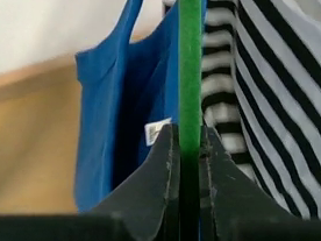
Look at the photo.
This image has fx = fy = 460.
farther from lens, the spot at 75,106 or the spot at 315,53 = spot at 75,106
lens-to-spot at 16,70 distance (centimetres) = 57
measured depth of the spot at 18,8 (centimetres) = 66
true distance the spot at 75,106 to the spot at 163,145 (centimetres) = 50
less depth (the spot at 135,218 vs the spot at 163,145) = spot at 135,218
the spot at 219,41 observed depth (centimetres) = 51
